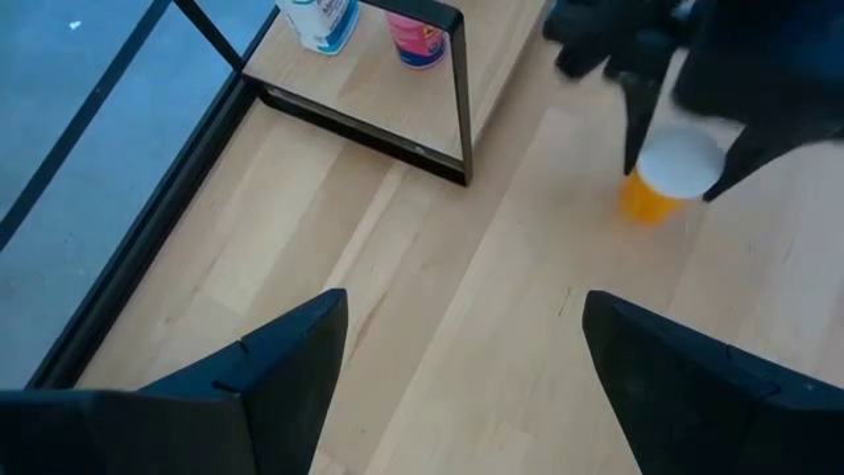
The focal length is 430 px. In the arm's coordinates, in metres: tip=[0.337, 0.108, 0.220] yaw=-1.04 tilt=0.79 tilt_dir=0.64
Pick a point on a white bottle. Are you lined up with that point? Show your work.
White bottle: pixel (321, 21)
Going straight down, the gripper lands at: (474, 393)
Offset right in the picture ~ -0.095 m
Offset up in the picture ~ 0.238 m
Picture right, in the arm's axes = (cos(yaw), sin(yaw)) = (cos(-1.04), sin(-1.04)) = (0.506, -0.862)
Picture up, in the arm's axes = (-sin(yaw), cos(yaw)) = (0.862, 0.506)
Move = offset right * picture right + offset up * picture up = -0.095 * (0.506, -0.862) + 0.238 * (0.862, 0.506) = (0.157, 0.202) m
Target = tip + move = (0.337, 0.108) + (0.157, 0.202) = (0.494, 0.310) m
Length of the move = sqrt(0.157**2 + 0.202**2) = 0.256 m
Lined up (within 0.02 m)? 0.256 >= 0.02, so no
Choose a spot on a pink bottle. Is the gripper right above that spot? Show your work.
Pink bottle: pixel (422, 37)
Going straight down, the gripper lands at: (474, 393)
Offset right in the picture ~ -0.023 m
Offset up in the picture ~ 0.213 m
Picture right, in the arm's axes = (cos(yaw), sin(yaw)) = (cos(-1.04), sin(-1.04)) = (0.506, -0.862)
Picture up, in the arm's axes = (-sin(yaw), cos(yaw)) = (0.862, 0.506)
Move = offset right * picture right + offset up * picture up = -0.023 * (0.506, -0.862) + 0.213 * (0.862, 0.506) = (0.172, 0.128) m
Target = tip + move = (0.337, 0.108) + (0.172, 0.128) = (0.509, 0.236) m
Length of the move = sqrt(0.172**2 + 0.128**2) = 0.214 m
Lined up (within 0.02 m)? 0.214 >= 0.02, so no
